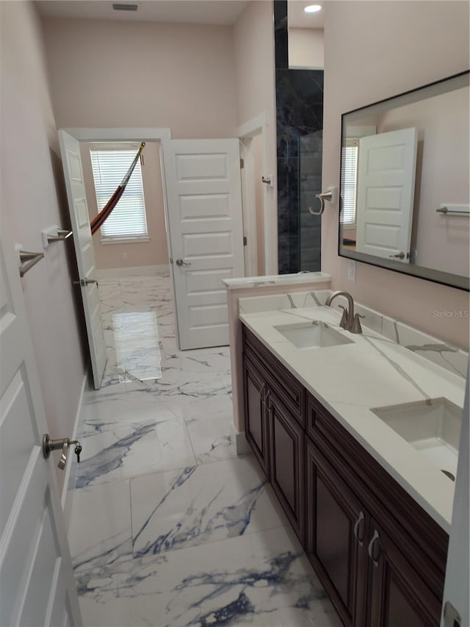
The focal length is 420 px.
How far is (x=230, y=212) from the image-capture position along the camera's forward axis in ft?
13.2

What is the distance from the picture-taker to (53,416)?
2.09 metres

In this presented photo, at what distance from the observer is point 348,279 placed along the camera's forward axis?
7.17 feet

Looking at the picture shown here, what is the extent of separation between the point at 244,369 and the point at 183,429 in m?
0.77

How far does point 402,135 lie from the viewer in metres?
1.62

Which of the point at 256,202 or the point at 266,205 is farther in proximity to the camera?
the point at 256,202

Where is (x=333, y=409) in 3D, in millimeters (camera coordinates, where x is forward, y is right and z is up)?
(1252, 297, -287)

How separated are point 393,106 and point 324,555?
1.72 meters

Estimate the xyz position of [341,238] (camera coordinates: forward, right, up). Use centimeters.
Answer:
(217, 56, 39)

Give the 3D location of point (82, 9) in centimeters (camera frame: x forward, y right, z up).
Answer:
(329, -121, 240)

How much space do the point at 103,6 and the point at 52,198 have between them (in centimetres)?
166

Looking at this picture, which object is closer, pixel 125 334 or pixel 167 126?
pixel 167 126

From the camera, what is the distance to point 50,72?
350 cm

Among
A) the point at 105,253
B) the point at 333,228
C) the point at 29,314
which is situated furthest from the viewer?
the point at 105,253

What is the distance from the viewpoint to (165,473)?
7.82 feet

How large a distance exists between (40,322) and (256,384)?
1.11m

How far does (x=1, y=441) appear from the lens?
2.60 feet

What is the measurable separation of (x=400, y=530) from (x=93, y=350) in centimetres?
286

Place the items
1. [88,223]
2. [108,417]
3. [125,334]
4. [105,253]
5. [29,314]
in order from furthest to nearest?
[105,253]
[125,334]
[88,223]
[108,417]
[29,314]

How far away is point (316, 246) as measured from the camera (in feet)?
11.2

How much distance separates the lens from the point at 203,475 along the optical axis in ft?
7.73

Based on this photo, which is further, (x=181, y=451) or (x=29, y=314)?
(x=181, y=451)

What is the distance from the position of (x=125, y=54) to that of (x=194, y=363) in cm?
280
